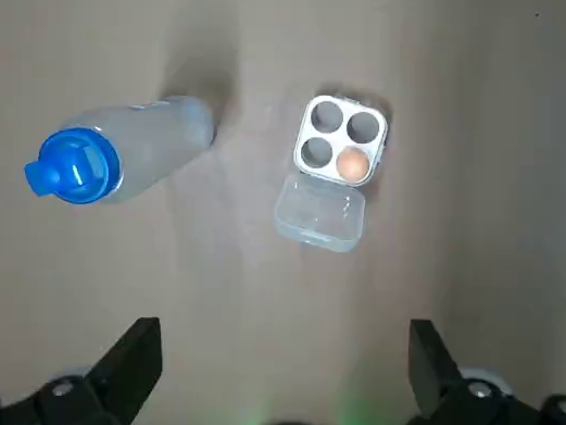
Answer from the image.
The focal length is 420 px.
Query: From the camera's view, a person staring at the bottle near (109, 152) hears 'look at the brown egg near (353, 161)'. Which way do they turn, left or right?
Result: right
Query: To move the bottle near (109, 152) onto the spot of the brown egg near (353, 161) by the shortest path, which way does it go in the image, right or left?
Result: right
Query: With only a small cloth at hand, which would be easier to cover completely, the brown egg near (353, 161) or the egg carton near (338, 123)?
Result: the brown egg
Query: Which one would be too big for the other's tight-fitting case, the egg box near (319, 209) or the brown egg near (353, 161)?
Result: the egg box
